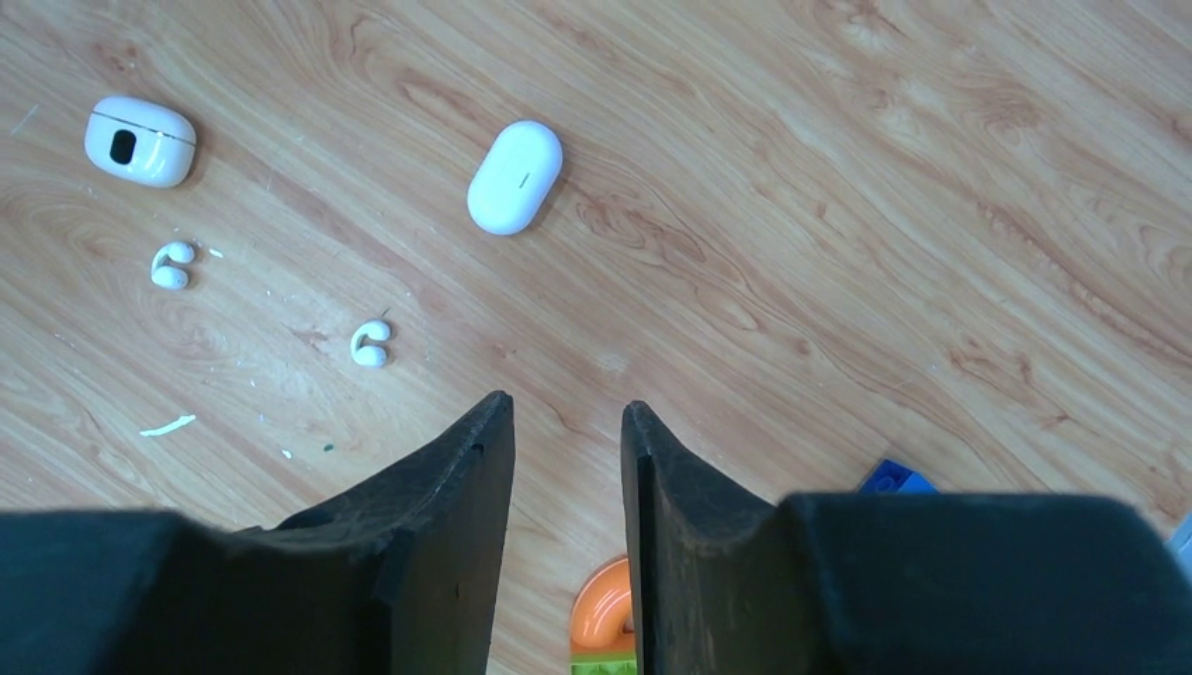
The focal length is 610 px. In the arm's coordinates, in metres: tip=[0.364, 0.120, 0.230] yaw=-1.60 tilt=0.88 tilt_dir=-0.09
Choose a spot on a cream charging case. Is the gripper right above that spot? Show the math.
Cream charging case: at (138, 139)
Spot straight below the gripper: (562, 366)
Error right in the image: about -0.231 m
Error up in the image: about 0.127 m
Image right, in the arm's axes = (cos(yaw), sin(yaw)) = (cos(-1.60), sin(-1.60)) = (-0.029, -1.000)
Image up, in the arm's axes = (-sin(yaw), cos(yaw)) = (1.000, -0.029)
Move = error right * image right + error up * image up = -0.231 * (-0.029, -1.000) + 0.127 * (1.000, -0.029) = (0.134, 0.227) m
Goal = tip + move = (0.364, 0.120) + (0.134, 0.227) = (0.498, 0.347) m
Distance to move = sqrt(0.134^2 + 0.227^2) = 0.264 m
Lined up (within 0.02 m)? 0.264 >= 0.02, so no
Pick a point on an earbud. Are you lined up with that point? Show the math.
Earbud: at (172, 277)
Spot straight below the gripper: (562, 366)
Error right in the image: about -0.222 m
Error up in the image: about 0.053 m
Image right, in the arm's axes = (cos(yaw), sin(yaw)) = (cos(-1.60), sin(-1.60)) = (-0.029, -1.000)
Image up, in the arm's axes = (-sin(yaw), cos(yaw)) = (1.000, -0.029)
Move = error right * image right + error up * image up = -0.222 * (-0.029, -1.000) + 0.053 * (1.000, -0.029) = (0.059, 0.220) m
Goal = tip + move = (0.364, 0.120) + (0.059, 0.220) = (0.423, 0.340) m
Distance to move = sqrt(0.059^2 + 0.220^2) = 0.228 m
Lined up (within 0.02 m)? 0.228 >= 0.02, so no
